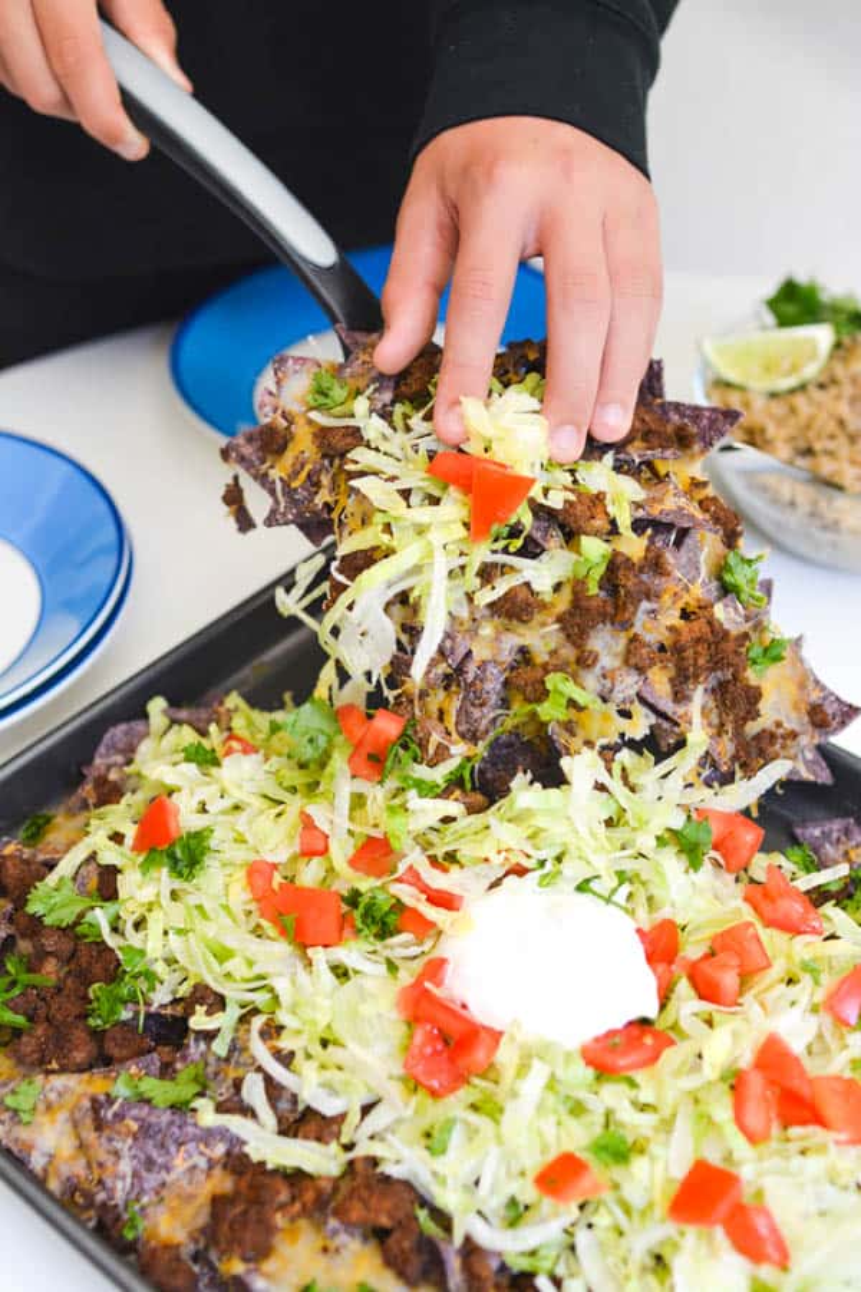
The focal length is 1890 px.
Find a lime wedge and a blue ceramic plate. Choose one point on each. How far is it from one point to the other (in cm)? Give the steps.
Lime wedge: at (771, 356), depth ≈ 97.4 cm
Blue ceramic plate: at (277, 325), depth ≈ 100.1 cm
Offset across the image ≈ 25.7 cm
Depth offset = 100.1 - 97.4 = 2.7 cm
Straight-line distance = √(offset across the image² + depth offset²) = √(25.7² + 2.7²) = 25.8 cm
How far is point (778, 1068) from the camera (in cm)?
63.0
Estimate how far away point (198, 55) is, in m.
0.923
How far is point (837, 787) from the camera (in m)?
0.743
